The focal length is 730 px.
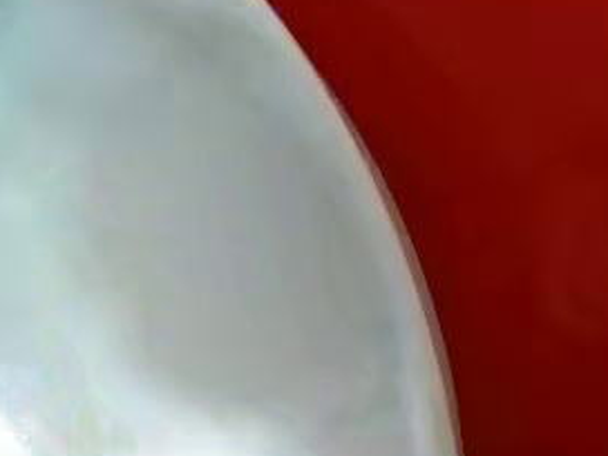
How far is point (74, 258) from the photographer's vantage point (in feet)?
0.421

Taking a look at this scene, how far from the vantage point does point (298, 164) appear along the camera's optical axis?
0.104 m

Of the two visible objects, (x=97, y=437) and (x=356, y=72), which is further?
(x=97, y=437)

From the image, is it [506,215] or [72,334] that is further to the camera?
[72,334]

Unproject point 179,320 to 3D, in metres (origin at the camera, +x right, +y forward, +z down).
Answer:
(-0.019, 0.119, 0.015)

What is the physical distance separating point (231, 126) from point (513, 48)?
1.64 inches

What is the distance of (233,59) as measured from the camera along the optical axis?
0.107 meters

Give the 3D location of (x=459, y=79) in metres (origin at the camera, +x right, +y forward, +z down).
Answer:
(0.020, 0.094, -0.020)

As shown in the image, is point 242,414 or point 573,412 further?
point 242,414

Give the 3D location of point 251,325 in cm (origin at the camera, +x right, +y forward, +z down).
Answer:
(-0.7, 11.2, 1.5)

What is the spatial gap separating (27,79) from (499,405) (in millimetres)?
88

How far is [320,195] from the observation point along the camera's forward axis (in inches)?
4.04

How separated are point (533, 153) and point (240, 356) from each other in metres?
0.054

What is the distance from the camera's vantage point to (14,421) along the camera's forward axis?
14.4cm

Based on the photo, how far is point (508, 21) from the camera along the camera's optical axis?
0.090m

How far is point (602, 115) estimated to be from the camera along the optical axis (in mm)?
84

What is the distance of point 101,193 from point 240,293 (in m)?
0.029

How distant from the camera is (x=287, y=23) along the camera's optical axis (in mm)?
106

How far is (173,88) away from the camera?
0.370 feet

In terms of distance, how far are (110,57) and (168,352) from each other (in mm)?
46
